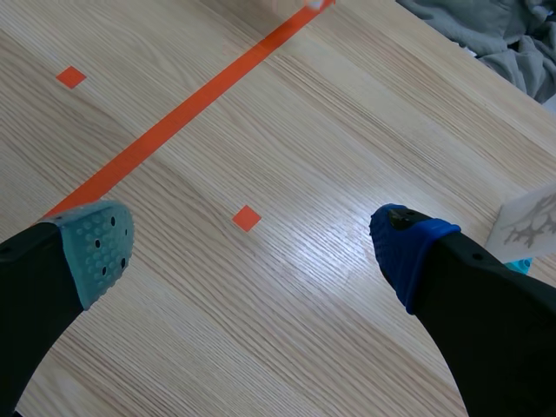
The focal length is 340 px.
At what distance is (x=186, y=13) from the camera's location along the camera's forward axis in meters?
0.38

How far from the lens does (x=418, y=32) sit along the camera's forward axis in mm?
462

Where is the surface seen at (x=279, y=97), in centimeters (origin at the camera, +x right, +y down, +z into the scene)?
(-0.4, -11.8, 36.8)

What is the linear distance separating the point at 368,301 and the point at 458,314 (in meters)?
0.23

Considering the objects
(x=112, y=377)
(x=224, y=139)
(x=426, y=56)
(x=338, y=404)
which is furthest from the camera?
(x=426, y=56)

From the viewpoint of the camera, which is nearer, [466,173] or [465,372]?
[465,372]

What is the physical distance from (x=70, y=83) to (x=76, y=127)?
49 millimetres

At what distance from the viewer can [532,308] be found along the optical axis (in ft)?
0.20

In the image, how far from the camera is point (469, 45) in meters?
0.60

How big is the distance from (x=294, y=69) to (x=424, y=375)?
33.7cm

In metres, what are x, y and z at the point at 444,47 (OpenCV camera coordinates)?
(0.222, -0.219, 0.461)

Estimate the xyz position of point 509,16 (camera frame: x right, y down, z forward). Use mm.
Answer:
(421, -353, 621)

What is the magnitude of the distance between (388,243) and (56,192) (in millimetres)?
281

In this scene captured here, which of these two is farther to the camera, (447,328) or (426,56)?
(426,56)

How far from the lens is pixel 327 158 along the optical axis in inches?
13.88

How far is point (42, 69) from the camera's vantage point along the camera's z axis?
0.32 m

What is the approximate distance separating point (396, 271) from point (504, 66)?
663 mm

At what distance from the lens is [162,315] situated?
0.26 m

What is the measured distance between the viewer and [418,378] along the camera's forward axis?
289 mm

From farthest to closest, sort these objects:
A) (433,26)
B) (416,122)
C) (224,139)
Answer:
(433,26), (416,122), (224,139)

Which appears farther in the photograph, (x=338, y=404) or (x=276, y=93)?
(x=276, y=93)

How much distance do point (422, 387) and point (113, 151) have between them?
13.40 inches

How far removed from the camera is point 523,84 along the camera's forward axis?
0.61 m
